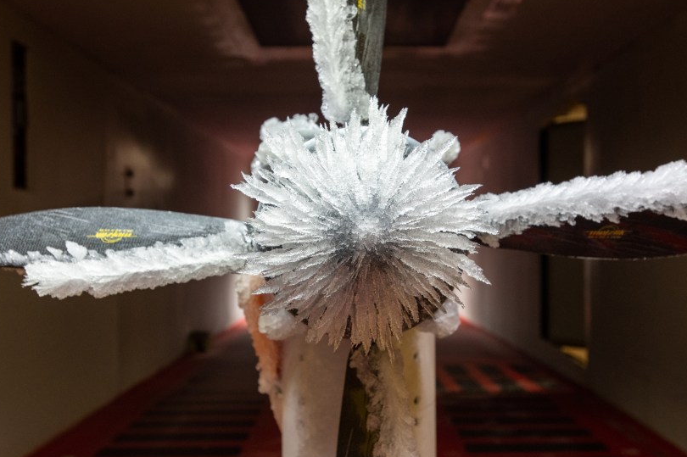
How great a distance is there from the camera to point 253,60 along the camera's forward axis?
3072mm

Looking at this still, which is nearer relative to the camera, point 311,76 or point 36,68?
point 36,68

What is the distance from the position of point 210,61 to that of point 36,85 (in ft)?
2.94

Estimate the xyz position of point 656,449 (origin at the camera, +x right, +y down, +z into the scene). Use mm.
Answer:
(1469, 1040, 2405)

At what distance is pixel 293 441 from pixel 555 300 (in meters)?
3.85

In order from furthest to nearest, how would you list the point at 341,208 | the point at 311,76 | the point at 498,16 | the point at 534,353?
the point at 534,353, the point at 311,76, the point at 498,16, the point at 341,208

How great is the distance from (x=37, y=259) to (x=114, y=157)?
3.23 meters

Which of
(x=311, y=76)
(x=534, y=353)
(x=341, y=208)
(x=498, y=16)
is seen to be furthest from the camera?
(x=534, y=353)

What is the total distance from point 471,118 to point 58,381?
11.9 ft

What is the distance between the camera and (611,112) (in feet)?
10.2

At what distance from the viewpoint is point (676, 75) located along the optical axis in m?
2.46

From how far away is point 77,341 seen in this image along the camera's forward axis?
9.74 feet

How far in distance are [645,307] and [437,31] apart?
71.2 inches

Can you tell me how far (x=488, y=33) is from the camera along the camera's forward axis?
8.91 feet

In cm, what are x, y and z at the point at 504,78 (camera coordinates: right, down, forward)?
(107, -100, 350)

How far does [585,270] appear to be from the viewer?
3529 mm

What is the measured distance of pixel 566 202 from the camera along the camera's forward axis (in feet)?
1.84

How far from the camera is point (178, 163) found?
4.80 meters

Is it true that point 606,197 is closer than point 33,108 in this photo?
Yes

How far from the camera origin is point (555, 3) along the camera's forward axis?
93.5 inches

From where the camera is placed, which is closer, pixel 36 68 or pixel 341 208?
pixel 341 208

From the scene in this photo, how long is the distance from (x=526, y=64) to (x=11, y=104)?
2.75 metres

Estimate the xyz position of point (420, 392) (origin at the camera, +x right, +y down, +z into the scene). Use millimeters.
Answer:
(111, 237, 757)
